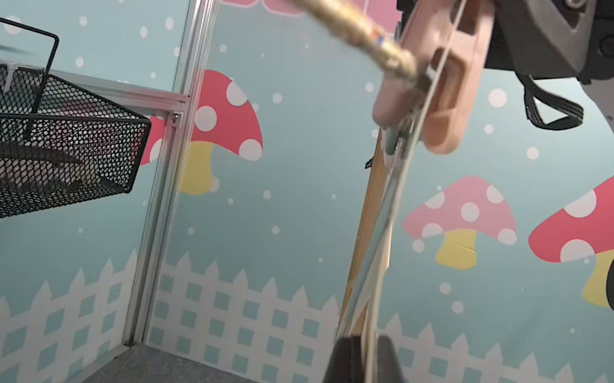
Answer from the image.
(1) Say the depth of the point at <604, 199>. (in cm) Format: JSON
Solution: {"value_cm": 64.3}
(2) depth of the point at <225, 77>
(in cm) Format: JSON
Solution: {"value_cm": 79.1}
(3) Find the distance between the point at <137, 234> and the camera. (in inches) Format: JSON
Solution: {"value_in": 32.3}
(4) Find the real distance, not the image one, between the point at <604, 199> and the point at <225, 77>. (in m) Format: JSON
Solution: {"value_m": 0.720}
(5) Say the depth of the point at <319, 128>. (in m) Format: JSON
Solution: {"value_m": 0.755}
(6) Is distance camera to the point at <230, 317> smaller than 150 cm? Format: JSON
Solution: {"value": true}
